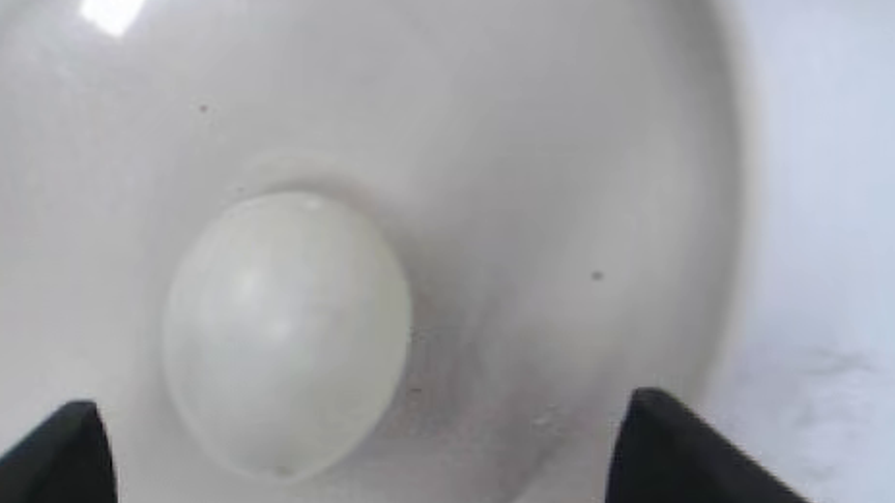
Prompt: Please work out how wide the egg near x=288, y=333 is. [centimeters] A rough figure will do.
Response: 6 cm.

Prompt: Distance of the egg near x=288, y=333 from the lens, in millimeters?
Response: 223 mm.

